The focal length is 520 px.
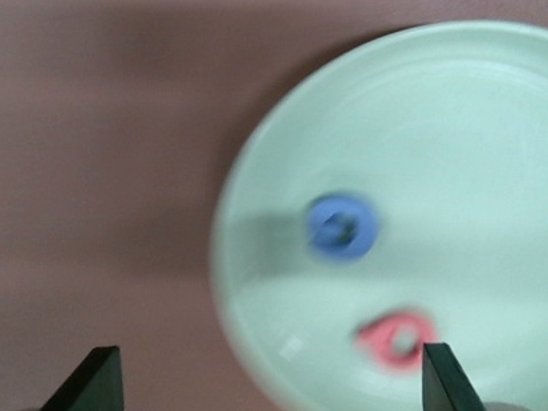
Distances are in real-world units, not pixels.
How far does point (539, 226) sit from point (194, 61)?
0.548ft

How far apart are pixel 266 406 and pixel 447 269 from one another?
0.120m

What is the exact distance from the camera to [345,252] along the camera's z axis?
228mm

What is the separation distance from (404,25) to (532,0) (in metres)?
0.051

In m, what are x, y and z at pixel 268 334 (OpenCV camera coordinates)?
(-0.002, 0.059, 0.241)

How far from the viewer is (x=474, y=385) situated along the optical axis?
25.2 cm

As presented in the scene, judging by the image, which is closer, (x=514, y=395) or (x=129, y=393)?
(x=514, y=395)

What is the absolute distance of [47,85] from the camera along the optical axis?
22.3 cm

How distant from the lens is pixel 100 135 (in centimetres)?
23.0

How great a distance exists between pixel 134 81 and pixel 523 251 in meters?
0.188

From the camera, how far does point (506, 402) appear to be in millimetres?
246

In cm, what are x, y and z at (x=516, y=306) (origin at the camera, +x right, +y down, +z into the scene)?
(11.4, 4.8, 23.8)

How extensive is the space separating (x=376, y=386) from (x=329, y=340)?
0.034 metres

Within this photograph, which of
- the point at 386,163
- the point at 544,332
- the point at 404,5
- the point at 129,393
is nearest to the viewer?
the point at 404,5

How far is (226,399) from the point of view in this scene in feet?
0.910

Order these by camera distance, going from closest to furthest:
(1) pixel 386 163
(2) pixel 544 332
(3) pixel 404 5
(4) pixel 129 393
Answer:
(3) pixel 404 5 → (1) pixel 386 163 → (2) pixel 544 332 → (4) pixel 129 393

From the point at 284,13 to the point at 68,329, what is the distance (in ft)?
0.618

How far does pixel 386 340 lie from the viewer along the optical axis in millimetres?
247

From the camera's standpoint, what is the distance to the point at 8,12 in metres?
0.213

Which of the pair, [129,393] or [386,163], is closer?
[386,163]

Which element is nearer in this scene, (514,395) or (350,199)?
(350,199)

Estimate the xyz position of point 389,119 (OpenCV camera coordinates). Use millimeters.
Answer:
(49, -36, 212)

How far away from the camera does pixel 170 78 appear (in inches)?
8.56
